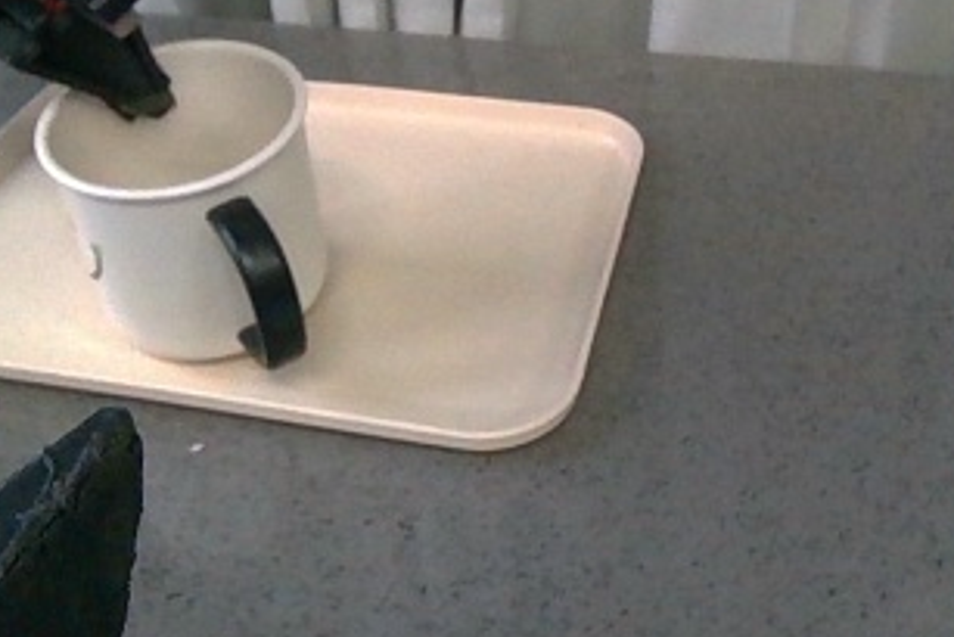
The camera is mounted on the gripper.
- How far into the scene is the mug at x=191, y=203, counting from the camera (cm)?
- 41.4 cm
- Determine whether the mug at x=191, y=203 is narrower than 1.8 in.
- No
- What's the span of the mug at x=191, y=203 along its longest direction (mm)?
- 119 mm
